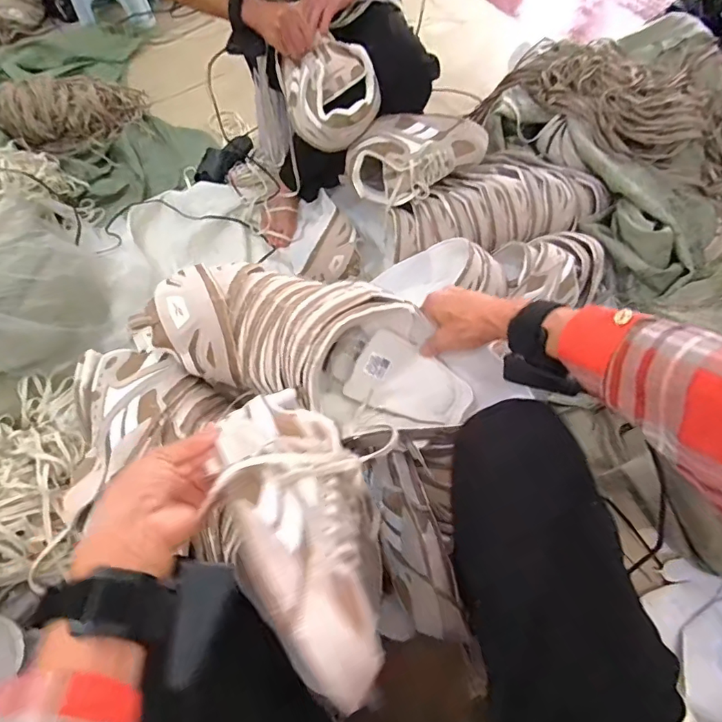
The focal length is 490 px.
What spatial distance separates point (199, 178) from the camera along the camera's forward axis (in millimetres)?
1285

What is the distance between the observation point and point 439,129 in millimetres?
932

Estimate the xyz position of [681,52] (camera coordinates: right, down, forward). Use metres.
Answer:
(0.739, -0.714, 1.128)

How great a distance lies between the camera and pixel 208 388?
23.48 inches

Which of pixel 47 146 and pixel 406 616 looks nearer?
pixel 406 616

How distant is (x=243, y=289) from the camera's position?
0.578 meters

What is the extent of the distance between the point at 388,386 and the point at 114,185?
114.5 cm

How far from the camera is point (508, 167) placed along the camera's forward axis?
1004mm

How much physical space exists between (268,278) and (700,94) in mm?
1071

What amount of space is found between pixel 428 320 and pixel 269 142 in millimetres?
926

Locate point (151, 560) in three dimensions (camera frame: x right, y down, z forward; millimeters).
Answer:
(-130, 124, 304)

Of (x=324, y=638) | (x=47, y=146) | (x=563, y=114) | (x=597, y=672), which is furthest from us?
(x=47, y=146)

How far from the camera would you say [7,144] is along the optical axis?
1.256m

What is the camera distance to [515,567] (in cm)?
46.8

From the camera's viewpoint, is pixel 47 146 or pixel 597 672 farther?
pixel 47 146

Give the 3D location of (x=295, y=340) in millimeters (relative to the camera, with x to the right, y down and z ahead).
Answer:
(-70, -22, 523)

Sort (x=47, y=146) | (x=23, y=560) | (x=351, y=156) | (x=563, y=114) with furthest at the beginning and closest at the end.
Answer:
(x=47, y=146) → (x=563, y=114) → (x=351, y=156) → (x=23, y=560)

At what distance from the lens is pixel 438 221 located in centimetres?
97.1

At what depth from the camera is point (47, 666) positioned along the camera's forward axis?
0.818ft

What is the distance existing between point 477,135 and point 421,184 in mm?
154

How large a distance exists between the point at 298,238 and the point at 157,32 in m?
1.167

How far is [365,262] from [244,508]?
2.723 feet

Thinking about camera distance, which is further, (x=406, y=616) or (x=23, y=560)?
(x=23, y=560)
